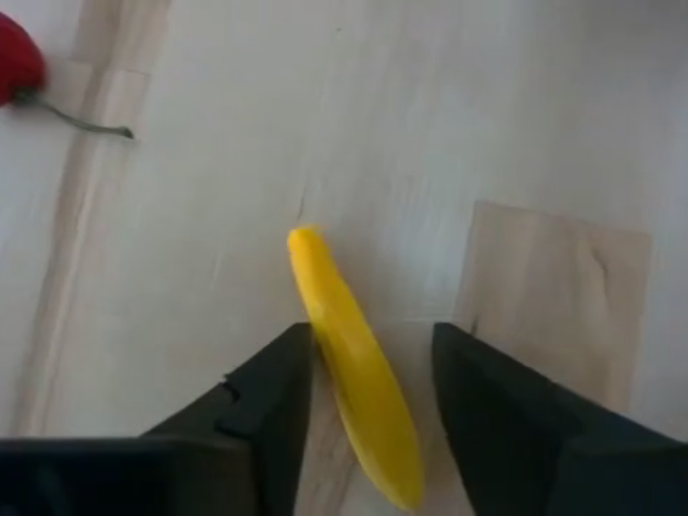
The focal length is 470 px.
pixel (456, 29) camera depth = 119 mm
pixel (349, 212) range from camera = 114 mm
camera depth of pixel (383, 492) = 100 mm
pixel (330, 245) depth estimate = 114 mm
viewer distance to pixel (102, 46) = 119 mm
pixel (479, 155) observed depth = 115 mm
